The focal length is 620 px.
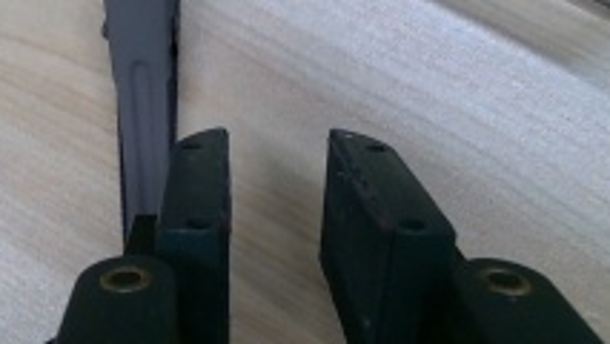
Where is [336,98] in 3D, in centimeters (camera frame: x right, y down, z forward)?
(0.6, -1.4, 12.2)

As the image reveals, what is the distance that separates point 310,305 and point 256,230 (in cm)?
1.7

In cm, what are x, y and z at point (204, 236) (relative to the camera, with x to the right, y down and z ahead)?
(-1.2, 0.7, 7.2)

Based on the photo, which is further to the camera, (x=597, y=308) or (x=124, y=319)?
(x=597, y=308)

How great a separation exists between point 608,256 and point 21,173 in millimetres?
112

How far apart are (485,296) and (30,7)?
0.10m

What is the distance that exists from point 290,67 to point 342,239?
0.04 m

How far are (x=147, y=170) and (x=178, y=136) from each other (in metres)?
0.01

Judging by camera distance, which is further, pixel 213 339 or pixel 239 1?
pixel 239 1

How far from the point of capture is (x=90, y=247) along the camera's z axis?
0.12 m

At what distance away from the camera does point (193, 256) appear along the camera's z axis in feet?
0.24

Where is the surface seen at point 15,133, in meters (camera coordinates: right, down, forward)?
(-0.057, -0.008, 0.116)

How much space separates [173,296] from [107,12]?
0.218ft

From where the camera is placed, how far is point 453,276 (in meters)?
0.07

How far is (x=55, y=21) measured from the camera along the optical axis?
0.392 ft

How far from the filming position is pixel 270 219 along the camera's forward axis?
0.12 meters

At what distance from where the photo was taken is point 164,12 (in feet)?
0.37

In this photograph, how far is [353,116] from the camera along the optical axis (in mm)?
122

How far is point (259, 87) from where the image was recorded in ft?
0.40

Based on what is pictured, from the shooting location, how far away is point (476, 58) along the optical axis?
12.5 centimetres
